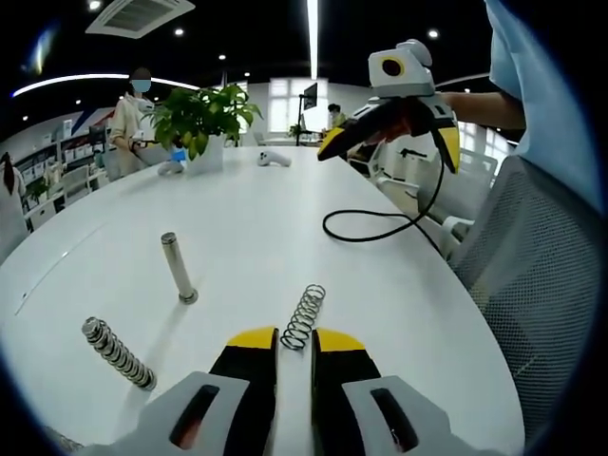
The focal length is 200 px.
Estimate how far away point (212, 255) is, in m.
0.197
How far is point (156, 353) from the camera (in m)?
0.091
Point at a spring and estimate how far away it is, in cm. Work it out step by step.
Position in the image: (302, 316)
Opposite edges: (293, 311), (315, 322)
Apparent span = √((315 - 293)² + (322 - 311)²) = 25 px
Physical span ≈ 1.7 cm
Distance from the camera = focal length · physical span / apparent span = 200 · 1.7 / 25 = 13.6 cm
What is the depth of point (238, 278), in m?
0.168
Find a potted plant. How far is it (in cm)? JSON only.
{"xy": [200, 114], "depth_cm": 46.9}
